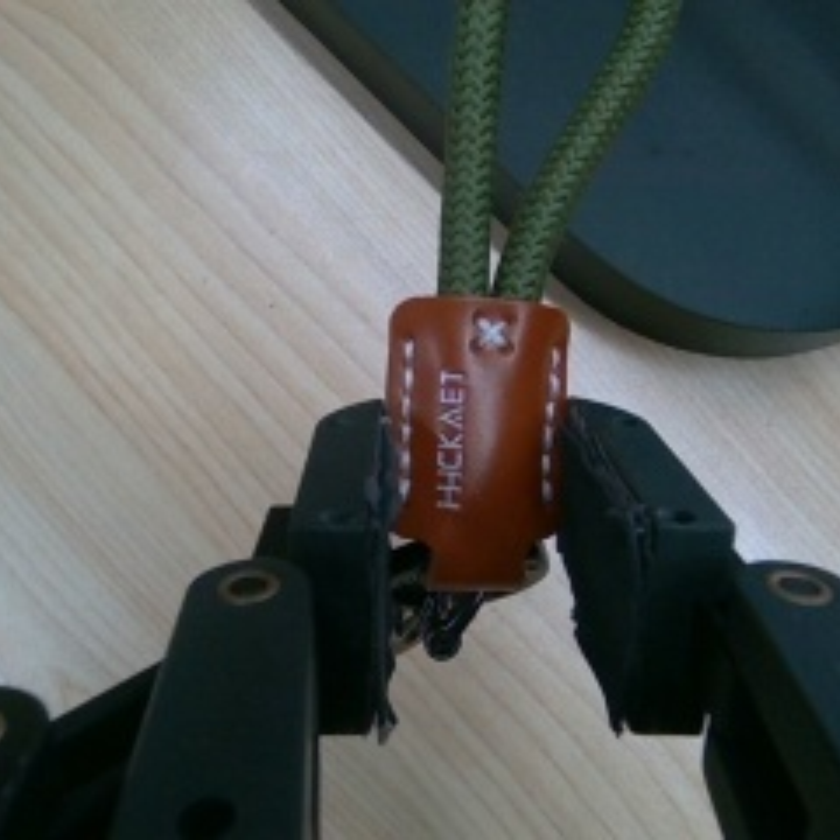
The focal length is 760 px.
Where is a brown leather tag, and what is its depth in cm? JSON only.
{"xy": [477, 348], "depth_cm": 8.4}
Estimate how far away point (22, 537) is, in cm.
21.9
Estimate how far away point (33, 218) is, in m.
0.237
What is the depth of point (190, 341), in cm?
22.8
